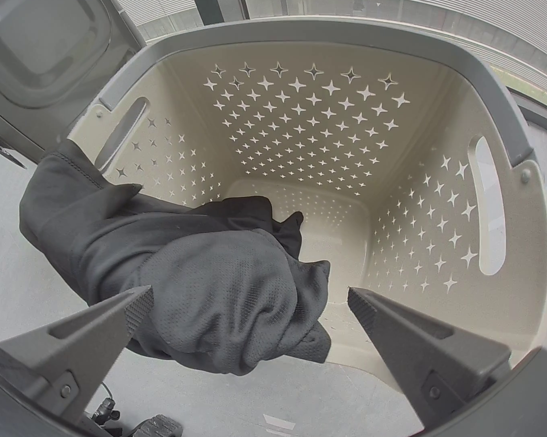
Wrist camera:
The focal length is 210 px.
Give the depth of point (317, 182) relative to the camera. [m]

0.424m

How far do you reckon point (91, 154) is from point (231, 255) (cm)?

18.6cm

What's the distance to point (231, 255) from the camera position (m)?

0.135m

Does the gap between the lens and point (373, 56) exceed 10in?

no

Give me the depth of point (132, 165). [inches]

8.7in

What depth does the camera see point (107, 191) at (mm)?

149mm

